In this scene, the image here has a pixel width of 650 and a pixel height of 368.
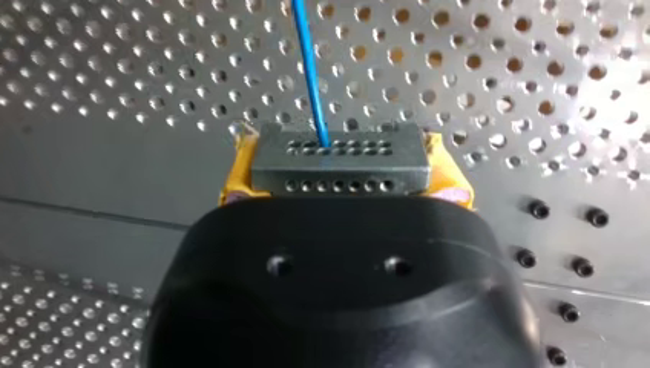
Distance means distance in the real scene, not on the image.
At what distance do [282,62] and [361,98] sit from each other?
0.049 meters

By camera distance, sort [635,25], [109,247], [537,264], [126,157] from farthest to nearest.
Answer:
1. [109,247]
2. [126,157]
3. [537,264]
4. [635,25]

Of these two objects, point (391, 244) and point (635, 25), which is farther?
point (635, 25)

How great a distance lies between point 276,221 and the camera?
0.252ft

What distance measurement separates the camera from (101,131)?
293 millimetres

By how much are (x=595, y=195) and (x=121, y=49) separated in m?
0.280

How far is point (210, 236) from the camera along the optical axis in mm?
75

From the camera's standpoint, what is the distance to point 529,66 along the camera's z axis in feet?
0.768

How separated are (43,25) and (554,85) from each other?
0.969ft

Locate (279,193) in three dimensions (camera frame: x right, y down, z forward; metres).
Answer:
(-0.011, 0.001, 0.115)

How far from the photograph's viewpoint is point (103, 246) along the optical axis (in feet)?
1.047

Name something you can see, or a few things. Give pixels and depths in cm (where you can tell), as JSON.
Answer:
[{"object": "connector", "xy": [338, 164], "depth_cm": 11.1}, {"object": "blue cable", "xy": [310, 72]}]

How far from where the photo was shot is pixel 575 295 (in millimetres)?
264

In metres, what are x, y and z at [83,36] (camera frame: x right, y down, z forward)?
(-0.145, -0.092, 0.277)

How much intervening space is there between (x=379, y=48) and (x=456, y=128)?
0.196 feet

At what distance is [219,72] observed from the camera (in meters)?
0.269

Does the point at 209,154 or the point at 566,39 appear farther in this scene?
the point at 209,154

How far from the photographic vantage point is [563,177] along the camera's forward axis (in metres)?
0.246
